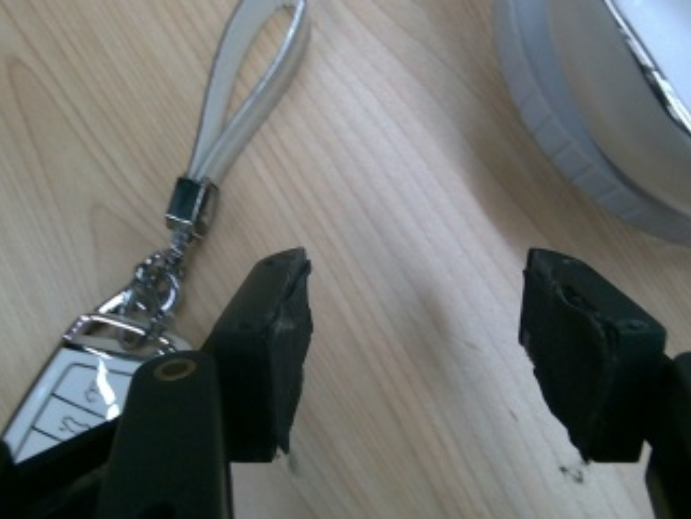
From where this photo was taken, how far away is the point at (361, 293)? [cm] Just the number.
15.3
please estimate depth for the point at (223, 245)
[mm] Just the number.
156
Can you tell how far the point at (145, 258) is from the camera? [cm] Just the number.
15.6
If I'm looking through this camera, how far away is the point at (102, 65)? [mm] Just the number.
164
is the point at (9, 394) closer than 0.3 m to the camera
yes
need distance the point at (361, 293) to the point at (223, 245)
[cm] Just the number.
4.7
